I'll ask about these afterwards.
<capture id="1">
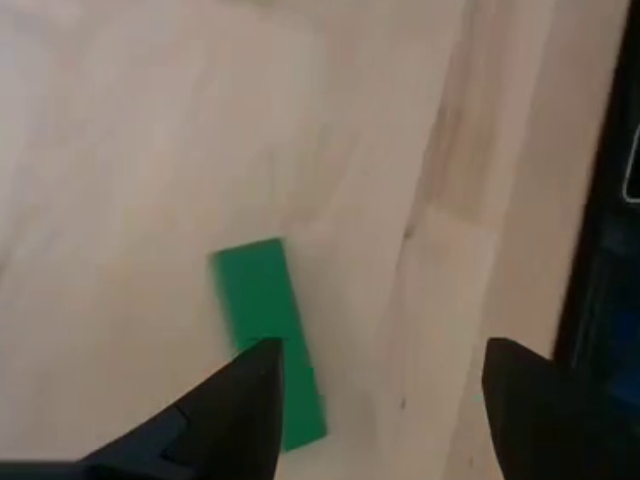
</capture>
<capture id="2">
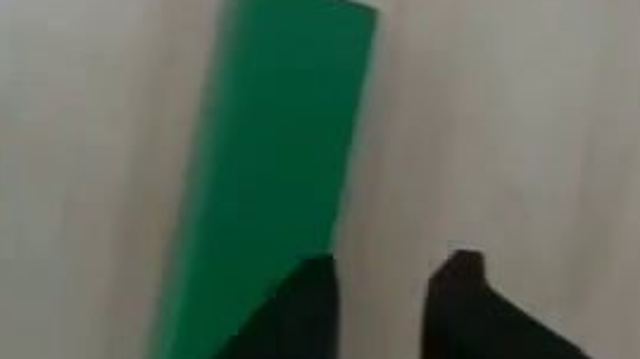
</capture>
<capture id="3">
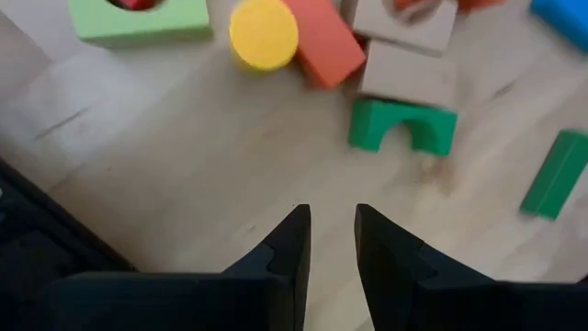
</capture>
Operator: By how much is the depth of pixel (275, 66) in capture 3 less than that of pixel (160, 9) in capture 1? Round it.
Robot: 7 cm
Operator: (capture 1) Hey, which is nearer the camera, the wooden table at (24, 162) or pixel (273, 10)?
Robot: The wooden table at (24, 162)
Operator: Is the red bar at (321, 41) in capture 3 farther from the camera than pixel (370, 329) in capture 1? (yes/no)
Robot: No
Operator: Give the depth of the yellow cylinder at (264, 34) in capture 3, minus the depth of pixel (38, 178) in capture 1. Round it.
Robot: -5 cm
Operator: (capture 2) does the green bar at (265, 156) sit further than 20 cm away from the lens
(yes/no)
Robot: No
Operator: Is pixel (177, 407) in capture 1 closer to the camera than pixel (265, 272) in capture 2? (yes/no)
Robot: Yes
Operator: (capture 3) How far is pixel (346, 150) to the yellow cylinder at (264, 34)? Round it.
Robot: 11 cm
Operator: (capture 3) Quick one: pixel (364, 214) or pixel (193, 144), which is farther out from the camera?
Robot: Pixel (193, 144)
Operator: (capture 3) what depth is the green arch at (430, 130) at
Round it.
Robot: 19 cm
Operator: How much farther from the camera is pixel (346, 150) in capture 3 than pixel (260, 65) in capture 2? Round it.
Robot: 9 cm
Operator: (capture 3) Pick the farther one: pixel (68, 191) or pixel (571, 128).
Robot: Pixel (571, 128)
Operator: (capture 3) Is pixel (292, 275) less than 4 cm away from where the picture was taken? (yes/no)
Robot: No
